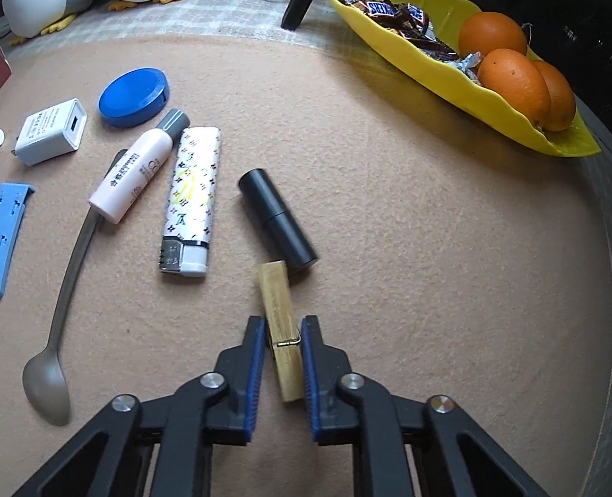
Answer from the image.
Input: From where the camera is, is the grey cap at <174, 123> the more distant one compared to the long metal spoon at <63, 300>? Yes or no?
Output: yes
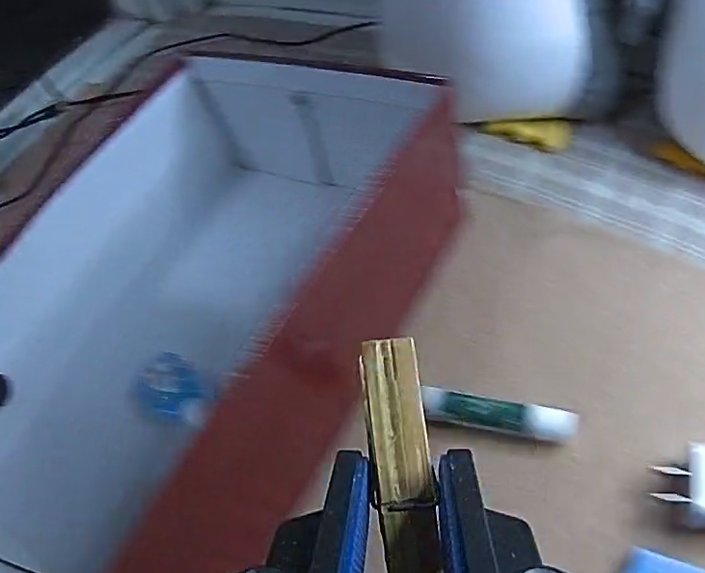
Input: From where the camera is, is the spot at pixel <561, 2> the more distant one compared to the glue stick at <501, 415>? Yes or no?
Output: yes
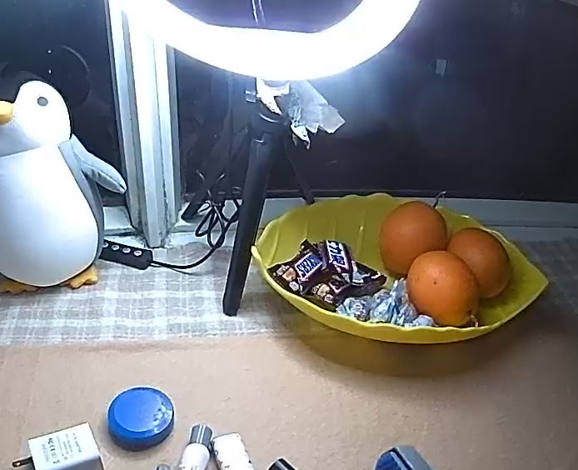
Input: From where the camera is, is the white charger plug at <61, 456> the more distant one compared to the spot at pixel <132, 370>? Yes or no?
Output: no
